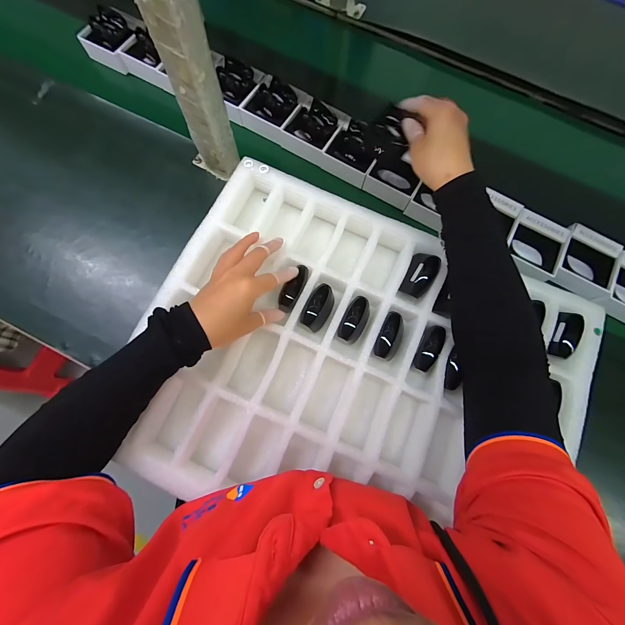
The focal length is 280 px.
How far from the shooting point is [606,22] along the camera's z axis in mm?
836

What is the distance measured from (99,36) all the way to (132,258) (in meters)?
0.42

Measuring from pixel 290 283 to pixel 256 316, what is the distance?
0.232ft

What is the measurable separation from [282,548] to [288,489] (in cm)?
7.3

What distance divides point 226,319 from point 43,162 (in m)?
0.46

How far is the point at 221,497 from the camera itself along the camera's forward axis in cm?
27.1

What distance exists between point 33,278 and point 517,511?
24.34 inches

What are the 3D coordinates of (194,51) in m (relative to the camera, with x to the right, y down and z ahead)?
(-0.120, -0.266, 0.283)

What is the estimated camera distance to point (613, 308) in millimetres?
415

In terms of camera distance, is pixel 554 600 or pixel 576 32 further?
pixel 576 32

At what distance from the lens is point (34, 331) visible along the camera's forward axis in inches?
15.14

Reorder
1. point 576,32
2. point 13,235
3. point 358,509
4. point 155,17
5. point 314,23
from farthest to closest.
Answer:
point 576,32 → point 314,23 → point 13,235 → point 155,17 → point 358,509

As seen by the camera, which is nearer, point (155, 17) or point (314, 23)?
point (155, 17)

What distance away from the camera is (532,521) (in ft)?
0.64

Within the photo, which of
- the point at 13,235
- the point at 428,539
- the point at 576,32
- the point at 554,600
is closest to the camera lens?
the point at 554,600

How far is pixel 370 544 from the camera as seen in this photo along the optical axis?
0.18 metres

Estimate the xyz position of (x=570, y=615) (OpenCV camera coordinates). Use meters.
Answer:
(0.136, 0.160, 0.146)

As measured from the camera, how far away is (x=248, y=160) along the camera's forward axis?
1.256 feet

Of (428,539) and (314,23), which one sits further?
(314,23)

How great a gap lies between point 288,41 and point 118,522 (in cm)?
87.2

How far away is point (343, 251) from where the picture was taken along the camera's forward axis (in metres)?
0.41

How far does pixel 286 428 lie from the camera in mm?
315

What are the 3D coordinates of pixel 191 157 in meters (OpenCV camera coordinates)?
(-0.199, -0.256, 0.459)
